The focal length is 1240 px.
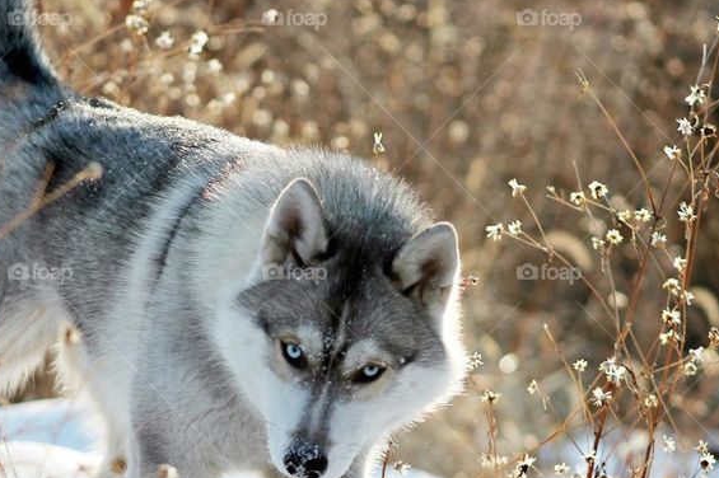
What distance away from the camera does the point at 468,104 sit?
10.7 metres

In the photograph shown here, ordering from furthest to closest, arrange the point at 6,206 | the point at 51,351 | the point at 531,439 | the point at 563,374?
the point at 563,374 > the point at 531,439 > the point at 51,351 > the point at 6,206

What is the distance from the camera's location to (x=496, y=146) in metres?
10.8

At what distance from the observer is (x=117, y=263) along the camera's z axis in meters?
3.91

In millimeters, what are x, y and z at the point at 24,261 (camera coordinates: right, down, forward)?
(-1106, 72, 4045)

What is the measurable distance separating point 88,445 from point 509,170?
6.37 meters

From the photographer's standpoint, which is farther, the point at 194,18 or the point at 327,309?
the point at 194,18

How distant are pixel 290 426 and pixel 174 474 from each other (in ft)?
2.40

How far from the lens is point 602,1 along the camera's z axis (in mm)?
13121

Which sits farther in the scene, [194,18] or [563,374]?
[563,374]

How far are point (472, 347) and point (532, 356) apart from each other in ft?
4.28

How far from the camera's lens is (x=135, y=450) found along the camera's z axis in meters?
3.50

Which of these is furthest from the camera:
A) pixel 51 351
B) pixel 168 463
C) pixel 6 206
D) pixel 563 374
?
pixel 563 374

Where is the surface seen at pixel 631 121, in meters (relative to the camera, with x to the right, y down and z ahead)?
(2.50, -1.08, 11.73)

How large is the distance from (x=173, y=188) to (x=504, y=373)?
4897mm

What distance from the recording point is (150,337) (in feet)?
11.8

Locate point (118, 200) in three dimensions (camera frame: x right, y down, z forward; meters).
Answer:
(-0.78, -0.13, 4.00)

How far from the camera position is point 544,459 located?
27.4 ft

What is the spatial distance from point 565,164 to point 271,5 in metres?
3.20

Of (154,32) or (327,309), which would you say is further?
(154,32)

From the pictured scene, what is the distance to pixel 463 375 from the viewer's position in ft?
12.6

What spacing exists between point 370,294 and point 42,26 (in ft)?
9.02

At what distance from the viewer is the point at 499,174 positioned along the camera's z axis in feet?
35.3
